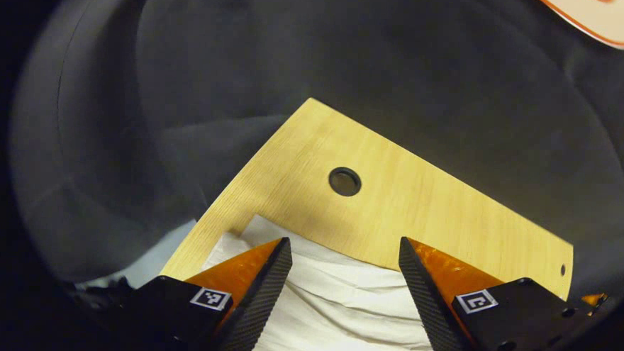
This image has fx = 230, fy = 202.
**What's the z-distance of the point at (x=275, y=248) from the camera? Give it in mm. Tell me briefly.**
Depth: 138 millimetres.

**Guess how far the point at (x=313, y=72) is from the lens. Give it in mm. Answer in a sentence.**
The camera is 326 millimetres from the point at (x=313, y=72).

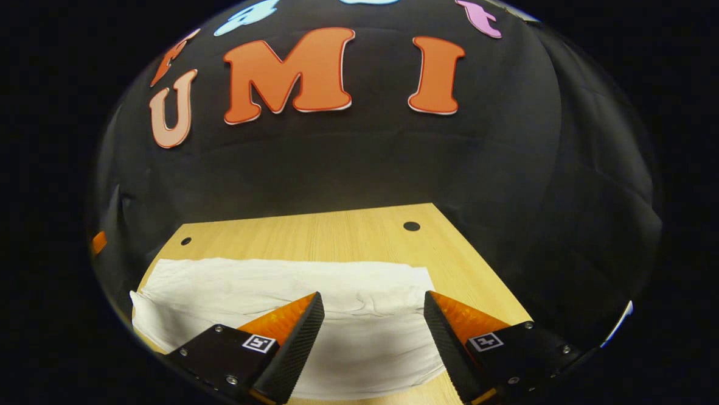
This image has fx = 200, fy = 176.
**What's the z-distance of the point at (x=328, y=354) from the camera? Give it in mm. Tell me briefly.**
Depth: 210 millimetres.

**Guess how far the point at (x=448, y=159) is from the lens. Give it in mm. Answer in a sentence.**
The camera is 603 millimetres from the point at (x=448, y=159).

